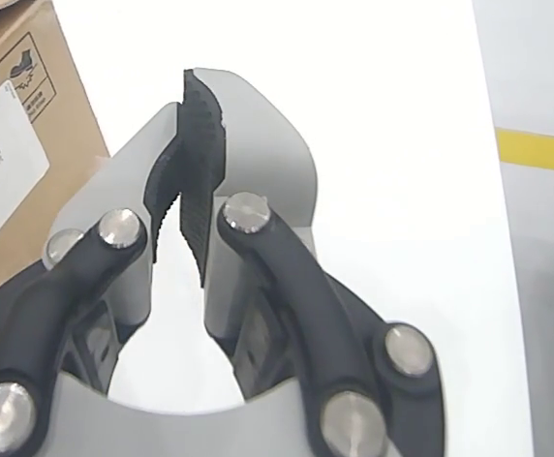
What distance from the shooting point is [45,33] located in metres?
0.220

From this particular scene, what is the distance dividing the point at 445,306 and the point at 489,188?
0.097m

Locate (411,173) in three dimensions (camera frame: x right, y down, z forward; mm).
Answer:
(95, -39, 361)

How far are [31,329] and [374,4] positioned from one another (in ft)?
1.547

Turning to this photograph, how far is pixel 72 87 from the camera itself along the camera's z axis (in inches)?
10.22

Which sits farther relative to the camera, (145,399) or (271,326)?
(145,399)

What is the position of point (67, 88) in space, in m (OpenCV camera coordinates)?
(-0.127, -0.080, 0.255)

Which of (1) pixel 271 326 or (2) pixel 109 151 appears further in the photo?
(2) pixel 109 151

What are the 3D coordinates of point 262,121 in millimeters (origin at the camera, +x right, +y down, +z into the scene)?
(-4, -24, 107)

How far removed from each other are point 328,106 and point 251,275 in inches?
12.70

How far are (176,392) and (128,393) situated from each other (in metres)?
0.028

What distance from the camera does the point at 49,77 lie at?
0.238 metres

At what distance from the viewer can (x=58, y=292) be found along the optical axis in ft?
0.246

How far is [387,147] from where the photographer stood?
14.59 inches

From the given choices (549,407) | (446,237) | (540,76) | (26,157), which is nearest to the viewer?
(26,157)

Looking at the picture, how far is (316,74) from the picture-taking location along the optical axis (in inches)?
16.00

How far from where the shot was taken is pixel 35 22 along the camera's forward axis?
20.9 centimetres

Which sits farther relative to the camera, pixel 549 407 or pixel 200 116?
pixel 549 407

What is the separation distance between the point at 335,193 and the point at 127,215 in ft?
0.894

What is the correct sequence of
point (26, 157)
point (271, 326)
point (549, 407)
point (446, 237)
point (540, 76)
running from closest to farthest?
point (271, 326), point (26, 157), point (446, 237), point (549, 407), point (540, 76)

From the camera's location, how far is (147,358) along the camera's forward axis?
29.2 cm

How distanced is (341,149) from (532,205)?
2.817 ft

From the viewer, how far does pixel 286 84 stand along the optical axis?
0.399 m
